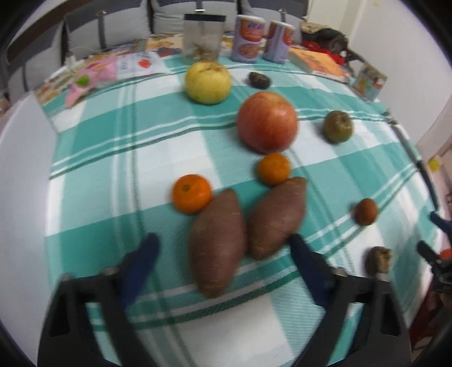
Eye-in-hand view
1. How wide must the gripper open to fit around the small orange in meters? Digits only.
0.033
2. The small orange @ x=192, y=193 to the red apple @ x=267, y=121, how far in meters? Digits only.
0.092
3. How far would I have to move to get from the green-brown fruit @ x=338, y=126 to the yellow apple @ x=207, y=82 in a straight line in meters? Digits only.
0.180
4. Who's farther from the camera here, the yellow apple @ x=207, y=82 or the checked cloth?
yellow apple
